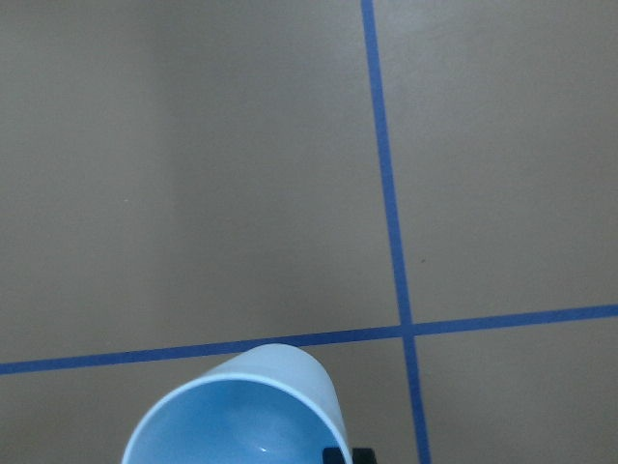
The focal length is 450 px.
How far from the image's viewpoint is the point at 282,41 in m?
0.388

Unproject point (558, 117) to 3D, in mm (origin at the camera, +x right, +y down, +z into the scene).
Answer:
(204, -92, 364)

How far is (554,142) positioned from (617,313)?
146 millimetres

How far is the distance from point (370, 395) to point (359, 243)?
0.421 ft

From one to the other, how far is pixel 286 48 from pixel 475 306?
10.70 inches

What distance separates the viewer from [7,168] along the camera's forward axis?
1.347 feet

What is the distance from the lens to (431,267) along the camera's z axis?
371 millimetres

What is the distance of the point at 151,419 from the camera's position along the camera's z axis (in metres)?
0.182

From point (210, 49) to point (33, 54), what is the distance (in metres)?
0.169

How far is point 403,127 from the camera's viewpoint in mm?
376

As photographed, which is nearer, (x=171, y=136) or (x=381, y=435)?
(x=381, y=435)

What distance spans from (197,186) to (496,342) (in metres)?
0.285

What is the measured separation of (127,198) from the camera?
1.307 ft

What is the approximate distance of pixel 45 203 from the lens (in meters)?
0.406

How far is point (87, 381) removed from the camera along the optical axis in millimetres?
399

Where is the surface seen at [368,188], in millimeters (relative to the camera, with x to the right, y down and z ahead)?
(50, -35, 378)

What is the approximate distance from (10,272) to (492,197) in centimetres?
43.3

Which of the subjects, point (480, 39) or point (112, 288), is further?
point (112, 288)

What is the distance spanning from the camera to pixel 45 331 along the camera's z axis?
40.4cm

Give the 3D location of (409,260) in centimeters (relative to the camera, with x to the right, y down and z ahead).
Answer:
(8.4, 2.5, 37.3)
